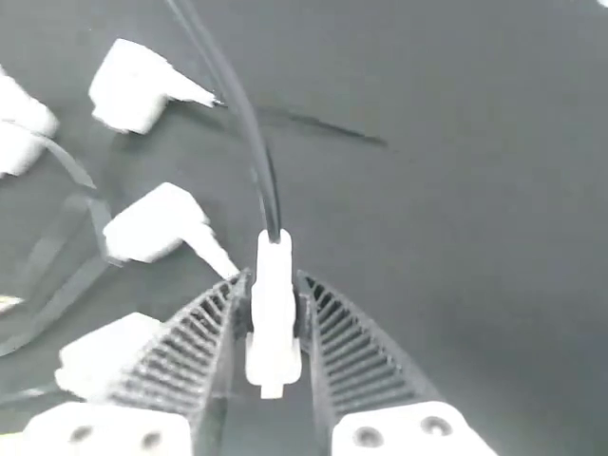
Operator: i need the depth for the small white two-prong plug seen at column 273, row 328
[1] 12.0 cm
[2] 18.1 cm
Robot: 1
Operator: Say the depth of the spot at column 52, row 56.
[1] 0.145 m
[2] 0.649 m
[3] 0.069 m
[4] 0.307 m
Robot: 4
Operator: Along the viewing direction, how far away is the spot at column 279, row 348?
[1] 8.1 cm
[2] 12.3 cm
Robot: 2
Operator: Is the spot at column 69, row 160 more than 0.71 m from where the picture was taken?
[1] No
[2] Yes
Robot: 1
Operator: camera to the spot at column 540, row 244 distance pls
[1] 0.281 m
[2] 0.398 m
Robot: 1
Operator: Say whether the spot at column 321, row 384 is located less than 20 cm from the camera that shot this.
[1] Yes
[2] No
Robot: 1
